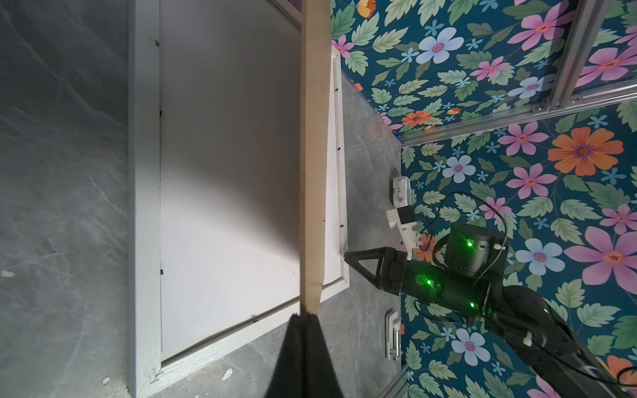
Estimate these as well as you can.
Quick check: how far is the point at <520, 357> from the point at <75, 355> (metres)?
0.470 metres

Quick check: how far is the point at <109, 378> from the point at <283, 367> (metres)?
0.215 metres

Quick check: how far is the point at <468, 232> from the point at <214, 293> (metres)?
0.338 metres

How much distance separates the camera from the point at <468, 232> (metres)?
0.306 metres

hey which is further back, the point at <520, 357> or the point at <75, 355>
the point at <520, 357>

